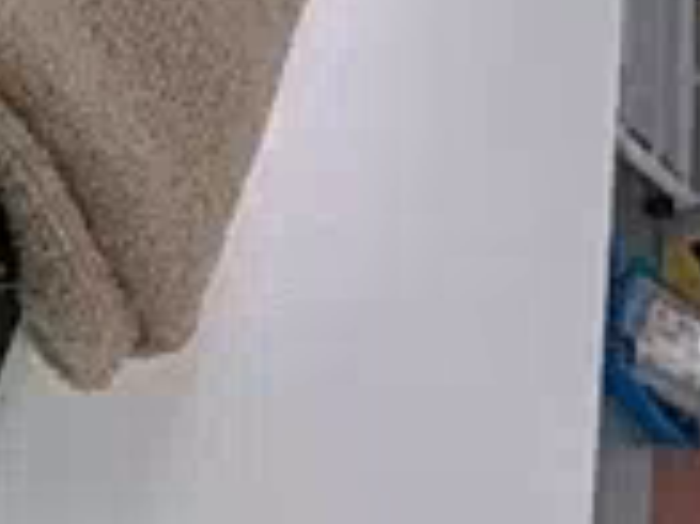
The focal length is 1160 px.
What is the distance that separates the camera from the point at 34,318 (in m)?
0.23

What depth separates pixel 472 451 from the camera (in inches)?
13.42

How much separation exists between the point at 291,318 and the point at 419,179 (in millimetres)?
72

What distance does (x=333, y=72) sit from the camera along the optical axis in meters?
0.32

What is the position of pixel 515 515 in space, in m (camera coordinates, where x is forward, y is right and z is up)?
(0.353, 0.051, -0.078)

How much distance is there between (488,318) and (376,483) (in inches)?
2.93

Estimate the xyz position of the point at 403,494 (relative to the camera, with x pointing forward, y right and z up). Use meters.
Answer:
(0.316, 0.015, -0.064)

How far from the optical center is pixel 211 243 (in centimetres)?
26.9

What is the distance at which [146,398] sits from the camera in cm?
25.7

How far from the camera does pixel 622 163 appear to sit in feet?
6.95

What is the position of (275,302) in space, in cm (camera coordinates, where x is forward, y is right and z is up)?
(29.3, -1.8, -1.0)

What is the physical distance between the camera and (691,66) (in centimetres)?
223.9

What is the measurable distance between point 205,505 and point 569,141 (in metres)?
0.21

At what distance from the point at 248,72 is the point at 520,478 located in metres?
0.15

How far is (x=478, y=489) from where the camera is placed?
341 millimetres

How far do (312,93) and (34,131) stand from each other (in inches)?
3.84

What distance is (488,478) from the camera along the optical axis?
345 millimetres

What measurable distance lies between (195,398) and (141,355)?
0.02 meters
